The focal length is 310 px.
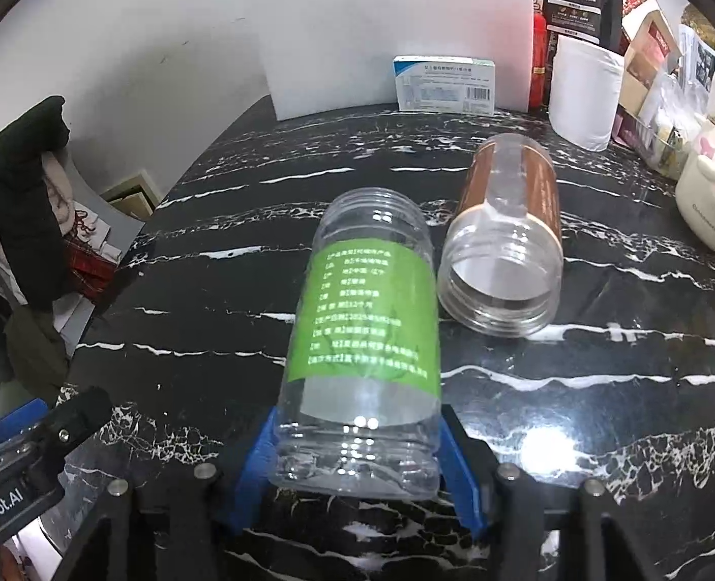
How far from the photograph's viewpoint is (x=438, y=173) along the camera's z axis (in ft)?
0.83

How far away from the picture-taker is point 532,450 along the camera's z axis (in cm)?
11.3

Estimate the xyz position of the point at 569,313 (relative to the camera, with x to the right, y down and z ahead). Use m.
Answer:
(0.123, 0.010, 0.152)

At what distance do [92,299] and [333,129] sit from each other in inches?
29.20

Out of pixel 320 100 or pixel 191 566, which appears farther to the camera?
pixel 320 100

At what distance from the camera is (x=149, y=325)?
0.20 m

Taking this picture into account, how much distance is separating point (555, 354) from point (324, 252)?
127 millimetres

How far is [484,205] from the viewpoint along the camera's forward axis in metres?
0.13

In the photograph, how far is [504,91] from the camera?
1.056 ft

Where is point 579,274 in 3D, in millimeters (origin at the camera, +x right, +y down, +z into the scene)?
(145, -15, 167)

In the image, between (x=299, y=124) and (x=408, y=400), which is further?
(x=299, y=124)

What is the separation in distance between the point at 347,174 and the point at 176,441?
24.8cm

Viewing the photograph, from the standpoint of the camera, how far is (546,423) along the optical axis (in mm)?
119

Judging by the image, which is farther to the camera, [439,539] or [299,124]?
[299,124]

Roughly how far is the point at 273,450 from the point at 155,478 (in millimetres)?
110

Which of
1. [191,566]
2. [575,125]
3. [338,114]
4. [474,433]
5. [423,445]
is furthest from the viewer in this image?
[338,114]

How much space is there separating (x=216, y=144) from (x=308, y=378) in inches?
17.90

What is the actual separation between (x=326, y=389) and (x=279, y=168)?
27.5cm

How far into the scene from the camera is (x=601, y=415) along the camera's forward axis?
113mm

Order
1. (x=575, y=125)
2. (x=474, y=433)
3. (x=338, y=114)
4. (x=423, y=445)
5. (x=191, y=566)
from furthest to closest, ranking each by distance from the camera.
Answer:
(x=338, y=114)
(x=575, y=125)
(x=474, y=433)
(x=423, y=445)
(x=191, y=566)

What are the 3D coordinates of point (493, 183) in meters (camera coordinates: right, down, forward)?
(0.067, -0.054, 0.139)

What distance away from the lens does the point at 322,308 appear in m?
0.11

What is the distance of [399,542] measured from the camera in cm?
9.9
